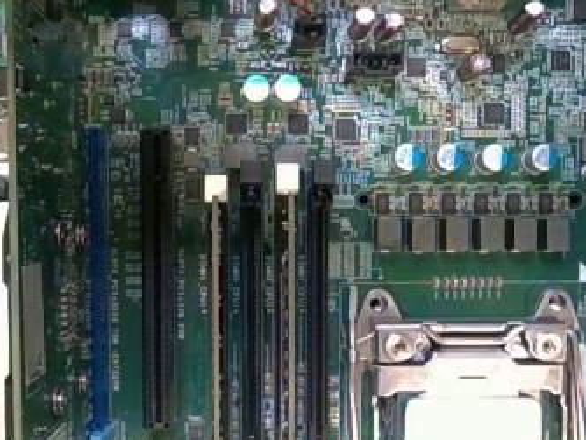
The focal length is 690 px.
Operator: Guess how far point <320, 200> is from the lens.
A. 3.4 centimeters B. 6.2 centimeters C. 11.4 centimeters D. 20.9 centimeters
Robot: D.
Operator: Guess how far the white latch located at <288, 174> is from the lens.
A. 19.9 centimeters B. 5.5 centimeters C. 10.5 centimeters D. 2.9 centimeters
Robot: A.
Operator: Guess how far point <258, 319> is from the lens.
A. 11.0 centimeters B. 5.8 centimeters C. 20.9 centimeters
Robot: C.
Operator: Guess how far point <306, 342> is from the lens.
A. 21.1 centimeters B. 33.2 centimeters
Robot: A.
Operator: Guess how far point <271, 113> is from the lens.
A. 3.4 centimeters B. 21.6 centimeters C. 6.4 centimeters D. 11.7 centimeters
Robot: B.
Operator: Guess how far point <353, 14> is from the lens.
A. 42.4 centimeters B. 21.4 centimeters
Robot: B.
